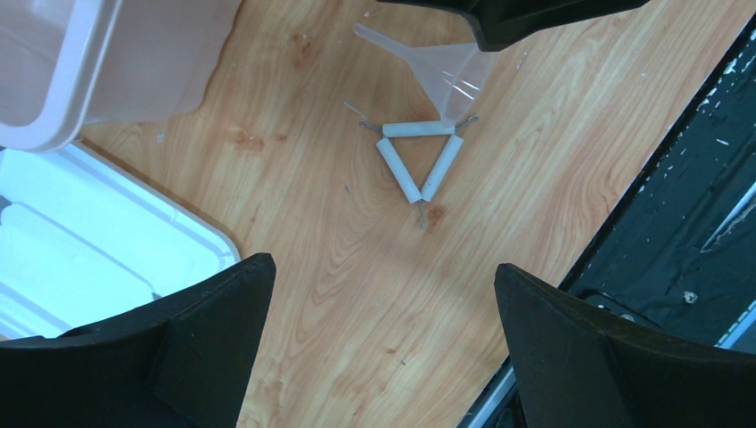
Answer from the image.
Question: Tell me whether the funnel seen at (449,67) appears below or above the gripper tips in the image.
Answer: above

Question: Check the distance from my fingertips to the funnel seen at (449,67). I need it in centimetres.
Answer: 18.2

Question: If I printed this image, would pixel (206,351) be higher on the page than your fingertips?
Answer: no

